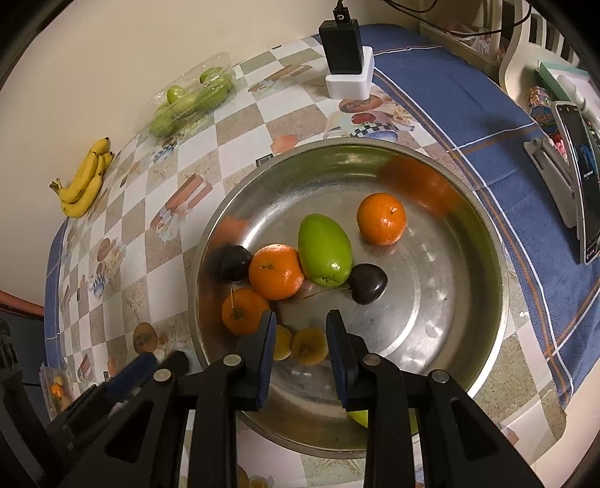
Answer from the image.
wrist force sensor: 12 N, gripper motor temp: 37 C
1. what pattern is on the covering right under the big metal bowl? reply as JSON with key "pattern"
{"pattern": "checkered"}
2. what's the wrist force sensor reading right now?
The wrist force sensor reads 12 N.
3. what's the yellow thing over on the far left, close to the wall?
It's a bunch of bananas.
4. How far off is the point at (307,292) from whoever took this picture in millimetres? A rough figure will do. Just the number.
174
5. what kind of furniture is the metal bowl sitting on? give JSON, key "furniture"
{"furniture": "table"}
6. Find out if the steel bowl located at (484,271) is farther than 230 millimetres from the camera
No
